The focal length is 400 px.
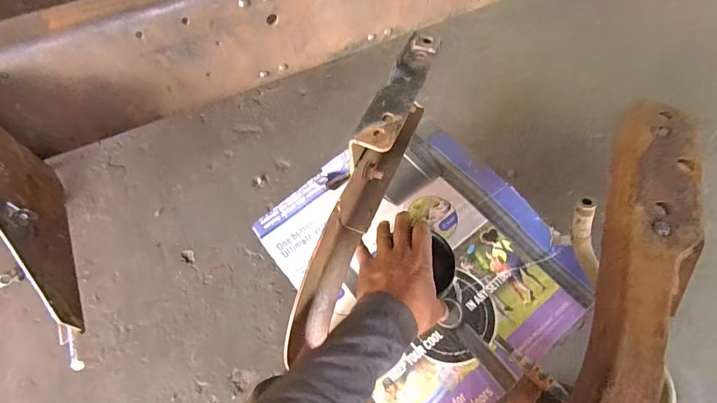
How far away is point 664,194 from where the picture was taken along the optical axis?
1.077 feet

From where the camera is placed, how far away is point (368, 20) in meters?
0.811

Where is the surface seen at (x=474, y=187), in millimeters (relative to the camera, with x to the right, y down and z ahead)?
(172, -21, 588)

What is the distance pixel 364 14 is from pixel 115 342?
0.818m

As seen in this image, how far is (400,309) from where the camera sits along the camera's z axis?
1.291 feet

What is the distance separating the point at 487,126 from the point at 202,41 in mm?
698

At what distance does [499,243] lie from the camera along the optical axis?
54.8 centimetres

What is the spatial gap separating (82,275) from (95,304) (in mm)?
82

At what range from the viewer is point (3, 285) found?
832 mm

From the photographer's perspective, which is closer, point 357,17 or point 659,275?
point 659,275

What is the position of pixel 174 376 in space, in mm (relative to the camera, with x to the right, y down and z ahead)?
(-344, 327, 740)

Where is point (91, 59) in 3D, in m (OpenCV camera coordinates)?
(-0.422, -0.225, 0.624)

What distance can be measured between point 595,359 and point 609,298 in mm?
46

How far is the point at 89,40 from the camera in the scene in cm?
59.8

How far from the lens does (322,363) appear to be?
34.0 cm

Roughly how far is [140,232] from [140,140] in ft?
0.891

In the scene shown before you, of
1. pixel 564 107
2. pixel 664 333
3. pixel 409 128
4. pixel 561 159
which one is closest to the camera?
pixel 664 333

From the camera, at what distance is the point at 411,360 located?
486mm

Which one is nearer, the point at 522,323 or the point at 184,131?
the point at 522,323

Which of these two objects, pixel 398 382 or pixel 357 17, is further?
pixel 357 17

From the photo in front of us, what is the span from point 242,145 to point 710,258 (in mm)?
1058

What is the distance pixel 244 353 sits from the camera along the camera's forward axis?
0.756 meters

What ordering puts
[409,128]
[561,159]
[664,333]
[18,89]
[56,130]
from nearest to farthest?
1. [664,333]
2. [409,128]
3. [18,89]
4. [56,130]
5. [561,159]
